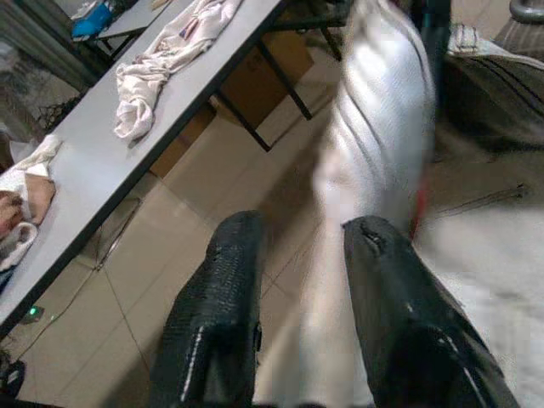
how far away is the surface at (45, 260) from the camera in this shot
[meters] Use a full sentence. The surface at (45, 260) lies at roughly 0.531 meters from the camera.
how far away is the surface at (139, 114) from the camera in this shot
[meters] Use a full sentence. The surface at (139, 114) lies at roughly 0.579 meters from the camera.
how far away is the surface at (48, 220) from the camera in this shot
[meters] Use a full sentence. The surface at (48, 220) lies at roughly 0.619 meters from the camera.
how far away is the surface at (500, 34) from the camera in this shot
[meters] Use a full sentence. The surface at (500, 34) lies at roughly 0.703 meters from the camera.
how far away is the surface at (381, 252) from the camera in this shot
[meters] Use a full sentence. The surface at (381, 252) lies at roughly 0.075 meters from the camera.
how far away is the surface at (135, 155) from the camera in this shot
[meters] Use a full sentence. The surface at (135, 155) lies at roughly 0.558 meters from the camera.
